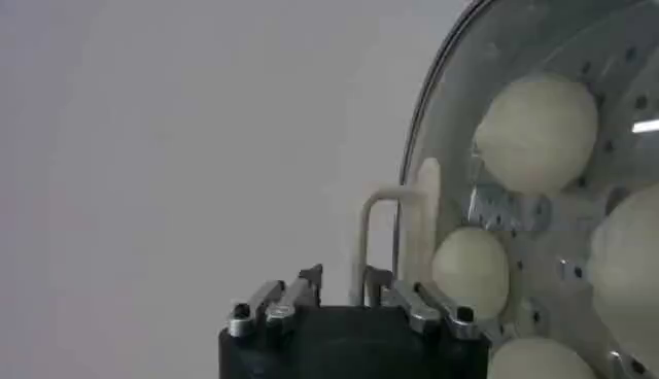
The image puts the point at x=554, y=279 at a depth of 8.4 inches.
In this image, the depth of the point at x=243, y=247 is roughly 20.4 inches.
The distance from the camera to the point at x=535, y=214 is 9.1 inches.
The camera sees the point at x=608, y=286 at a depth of 4.8 inches.
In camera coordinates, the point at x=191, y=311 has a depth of 20.5 inches.
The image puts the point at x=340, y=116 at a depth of 20.1 inches.
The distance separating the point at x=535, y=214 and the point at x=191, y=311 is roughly 19.2 inches.
